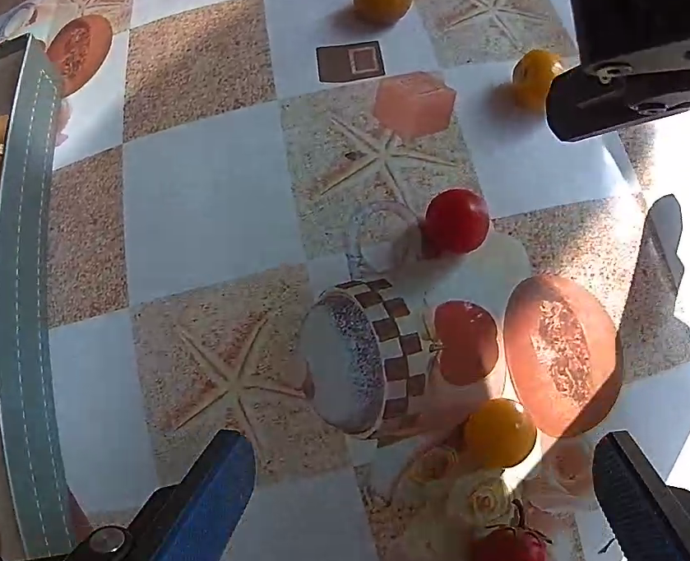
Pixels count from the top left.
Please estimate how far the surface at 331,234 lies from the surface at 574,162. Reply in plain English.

Straight-line distance, the surface at 331,234 to the surface at 574,162: 9.3 cm.

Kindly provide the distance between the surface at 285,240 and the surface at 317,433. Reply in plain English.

Straight-line distance, the surface at 285,240 to the surface at 317,433: 6.3 cm.

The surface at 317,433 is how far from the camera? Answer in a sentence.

In this image, the depth of the surface at 317,433 is roughly 15.1 cm.

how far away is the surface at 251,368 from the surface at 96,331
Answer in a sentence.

The real-world distance between the surface at 96,331 and the surface at 251,368 is approximately 6.0 cm.

